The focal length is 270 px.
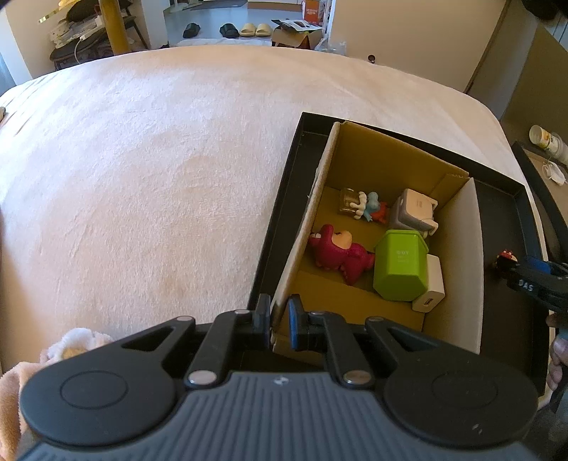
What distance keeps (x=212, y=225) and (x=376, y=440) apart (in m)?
0.256

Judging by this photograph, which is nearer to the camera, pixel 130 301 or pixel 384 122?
pixel 130 301

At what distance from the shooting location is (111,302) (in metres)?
0.228

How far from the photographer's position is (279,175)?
0.308 m

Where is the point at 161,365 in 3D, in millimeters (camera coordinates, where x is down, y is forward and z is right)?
(35, 62, -33)

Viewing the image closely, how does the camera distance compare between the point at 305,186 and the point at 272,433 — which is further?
the point at 305,186

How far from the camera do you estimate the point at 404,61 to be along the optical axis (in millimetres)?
1122

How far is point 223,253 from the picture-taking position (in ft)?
0.847

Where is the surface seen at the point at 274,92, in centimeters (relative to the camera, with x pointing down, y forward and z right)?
(-24.3, 39.6, -0.9)

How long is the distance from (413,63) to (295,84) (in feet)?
4.067

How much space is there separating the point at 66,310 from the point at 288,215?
0.919 ft

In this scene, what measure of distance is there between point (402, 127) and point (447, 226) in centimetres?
22.3

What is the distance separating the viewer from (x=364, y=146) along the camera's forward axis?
22.9cm

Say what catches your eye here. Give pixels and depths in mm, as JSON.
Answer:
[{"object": "corrugated cardboard box", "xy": [383, 156], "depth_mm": 231}, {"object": "small blue-and-white figurine", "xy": [369, 206], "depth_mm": 258}, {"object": "lime-green octagonal plastic container", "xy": [401, 266], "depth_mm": 201}, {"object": "white USB charger block", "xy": [431, 289], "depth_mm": 201}, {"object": "glossy magenta bear figurine", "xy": [339, 254], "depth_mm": 226}, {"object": "grey-and-white cube adapter", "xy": [414, 209], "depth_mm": 235}]

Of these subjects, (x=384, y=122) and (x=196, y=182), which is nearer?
(x=196, y=182)

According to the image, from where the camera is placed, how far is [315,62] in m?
0.454

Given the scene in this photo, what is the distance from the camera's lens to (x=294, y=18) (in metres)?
1.637

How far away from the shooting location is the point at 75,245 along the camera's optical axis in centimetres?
25.2
